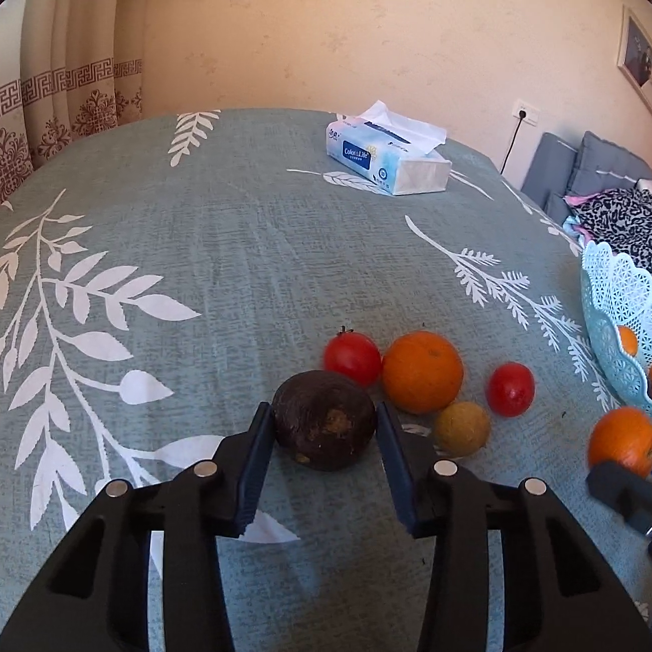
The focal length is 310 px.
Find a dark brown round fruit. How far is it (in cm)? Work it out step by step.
Pixel: (324, 415)
Opposite edges: (274, 395), (368, 442)
Apparent span = √((368 - 274)² + (442 - 395)²) = 105 px
Actual span ≈ 3.9 cm
Depth = focal length · actual span / apparent span = 310 · 3.9 / 105 = 11.5 cm
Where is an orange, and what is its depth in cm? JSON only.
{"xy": [422, 365], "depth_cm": 12.6}
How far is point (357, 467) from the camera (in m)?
0.122
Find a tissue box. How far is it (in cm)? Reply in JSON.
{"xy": [363, 146], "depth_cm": 27.7}
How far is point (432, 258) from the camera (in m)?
0.224
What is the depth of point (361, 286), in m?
0.191
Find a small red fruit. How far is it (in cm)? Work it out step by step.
Pixel: (352, 354)
Opposite edges: (327, 344), (380, 368)
Apparent span = √((380 - 327)² + (368 - 344)²) = 58 px
Actual span ≈ 2.6 cm
Depth = focal length · actual span / apparent span = 310 · 2.6 / 58 = 13.9 cm
